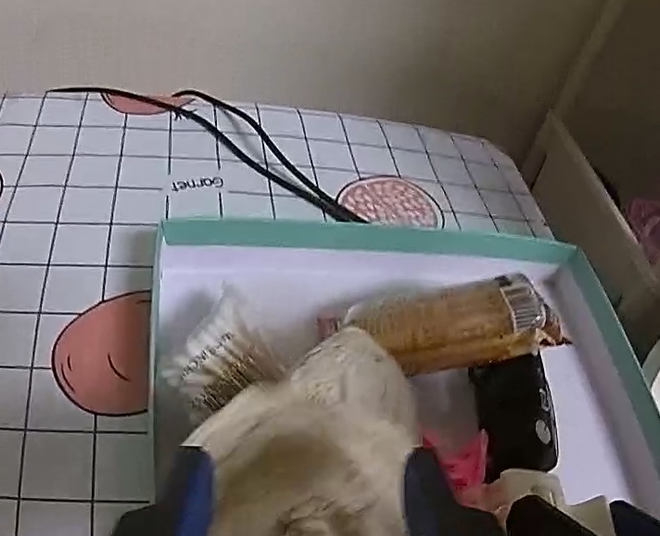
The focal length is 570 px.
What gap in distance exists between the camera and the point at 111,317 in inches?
9.28

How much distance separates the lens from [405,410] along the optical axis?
0.600ft

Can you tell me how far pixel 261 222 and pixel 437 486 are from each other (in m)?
0.173

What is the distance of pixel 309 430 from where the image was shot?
0.482 feet

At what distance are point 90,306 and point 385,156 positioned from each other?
0.214 m

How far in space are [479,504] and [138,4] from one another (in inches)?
14.79

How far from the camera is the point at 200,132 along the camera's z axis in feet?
1.107

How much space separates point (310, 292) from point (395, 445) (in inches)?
4.67

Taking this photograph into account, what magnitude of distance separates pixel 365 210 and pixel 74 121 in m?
0.185

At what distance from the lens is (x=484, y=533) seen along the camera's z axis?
0.085m

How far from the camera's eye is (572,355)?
0.940 feet

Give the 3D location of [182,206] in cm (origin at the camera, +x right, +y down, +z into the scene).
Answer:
(-7.7, -3.3, 29.2)

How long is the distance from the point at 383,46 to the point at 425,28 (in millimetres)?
37

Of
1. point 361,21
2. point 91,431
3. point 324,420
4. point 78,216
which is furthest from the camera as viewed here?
point 361,21

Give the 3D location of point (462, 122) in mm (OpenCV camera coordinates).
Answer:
(116, -129, 483)

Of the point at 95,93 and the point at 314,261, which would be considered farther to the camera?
the point at 95,93

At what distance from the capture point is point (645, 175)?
1.728ft

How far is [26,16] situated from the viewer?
1.122ft

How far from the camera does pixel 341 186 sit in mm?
337

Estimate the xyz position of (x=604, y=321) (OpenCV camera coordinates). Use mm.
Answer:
(147, 26, 278)

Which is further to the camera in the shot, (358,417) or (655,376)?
(655,376)

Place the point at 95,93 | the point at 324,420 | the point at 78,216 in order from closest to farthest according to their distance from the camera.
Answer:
the point at 324,420
the point at 78,216
the point at 95,93

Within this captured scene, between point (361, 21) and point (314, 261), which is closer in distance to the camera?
point (314, 261)
